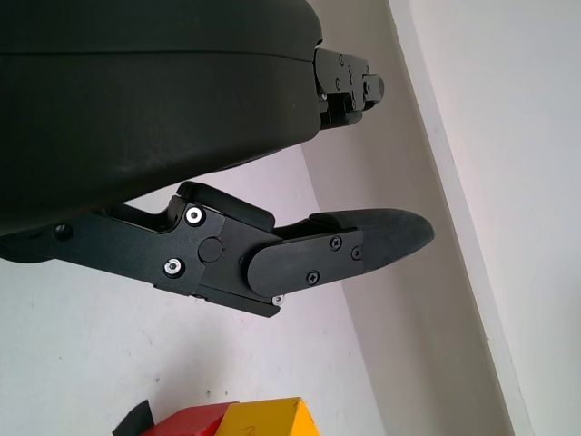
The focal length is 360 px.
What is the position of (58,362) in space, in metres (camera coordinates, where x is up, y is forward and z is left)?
(-0.057, 0.136, 0.089)

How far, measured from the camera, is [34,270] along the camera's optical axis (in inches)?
5.36

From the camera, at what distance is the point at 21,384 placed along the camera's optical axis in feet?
0.411

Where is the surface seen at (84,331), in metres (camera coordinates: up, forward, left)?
(-0.048, 0.147, 0.085)

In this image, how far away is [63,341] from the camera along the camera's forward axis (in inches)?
5.49

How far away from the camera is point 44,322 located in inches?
5.33

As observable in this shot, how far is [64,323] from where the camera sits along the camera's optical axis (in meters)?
0.141

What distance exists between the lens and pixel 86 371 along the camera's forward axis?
14.4 cm

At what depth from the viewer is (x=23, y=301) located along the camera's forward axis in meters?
0.131

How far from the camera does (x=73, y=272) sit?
0.149 m

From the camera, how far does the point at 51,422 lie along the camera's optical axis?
5.13 inches
